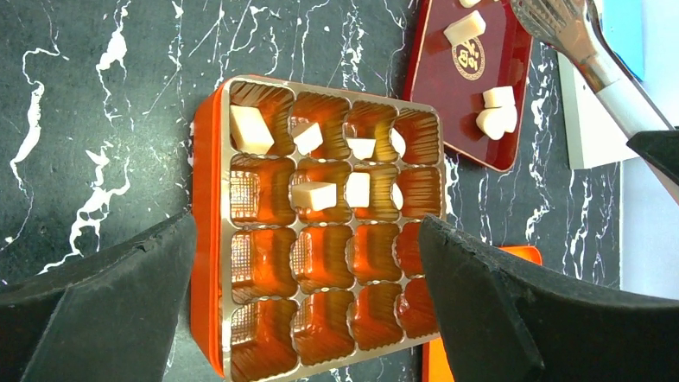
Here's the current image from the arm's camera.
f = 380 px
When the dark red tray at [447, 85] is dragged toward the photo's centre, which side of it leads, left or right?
Left.

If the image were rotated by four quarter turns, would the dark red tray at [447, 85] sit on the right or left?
Right.

